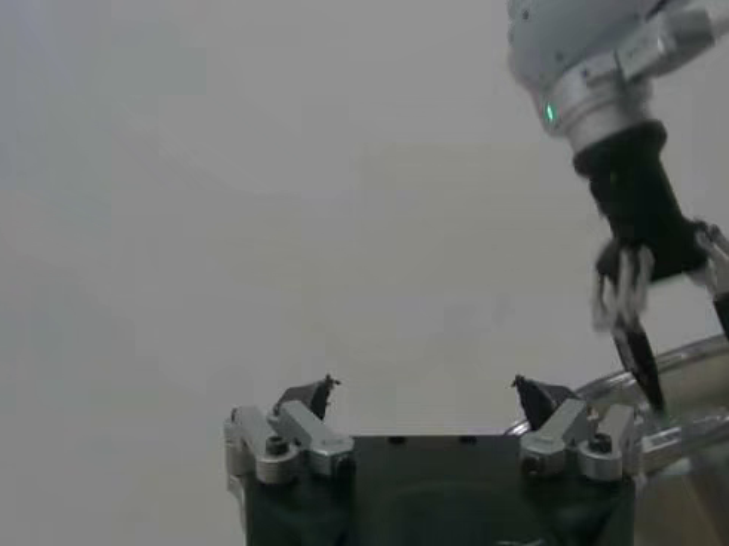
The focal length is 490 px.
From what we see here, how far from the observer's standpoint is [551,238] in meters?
0.761

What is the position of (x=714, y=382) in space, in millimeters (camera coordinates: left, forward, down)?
(-322, 422, 100)

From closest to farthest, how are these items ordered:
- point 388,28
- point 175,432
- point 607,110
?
point 607,110, point 175,432, point 388,28

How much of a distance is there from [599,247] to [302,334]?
489 millimetres

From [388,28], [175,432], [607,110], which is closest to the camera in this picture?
[607,110]

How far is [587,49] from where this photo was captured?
30.2 centimetres

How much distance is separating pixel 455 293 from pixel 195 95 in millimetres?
495

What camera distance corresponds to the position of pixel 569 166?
2.579 ft

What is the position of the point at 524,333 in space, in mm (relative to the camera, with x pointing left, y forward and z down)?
(-245, 729, 92)

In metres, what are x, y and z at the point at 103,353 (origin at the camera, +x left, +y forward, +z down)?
(0.355, 0.688, 0.110)

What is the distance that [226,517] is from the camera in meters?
0.659

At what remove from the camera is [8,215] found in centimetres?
71.0

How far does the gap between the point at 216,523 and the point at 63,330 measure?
0.333m

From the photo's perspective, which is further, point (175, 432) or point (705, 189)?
point (705, 189)

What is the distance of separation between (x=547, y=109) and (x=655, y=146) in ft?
0.246

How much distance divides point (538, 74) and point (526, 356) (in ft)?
1.610

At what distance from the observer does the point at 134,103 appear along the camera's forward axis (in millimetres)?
749

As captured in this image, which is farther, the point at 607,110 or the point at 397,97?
the point at 397,97

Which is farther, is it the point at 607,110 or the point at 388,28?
the point at 388,28

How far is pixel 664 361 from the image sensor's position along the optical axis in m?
0.451

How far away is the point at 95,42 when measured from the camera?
0.760 m

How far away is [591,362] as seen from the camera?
72.4 cm

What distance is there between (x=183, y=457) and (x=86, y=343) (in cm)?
20.4
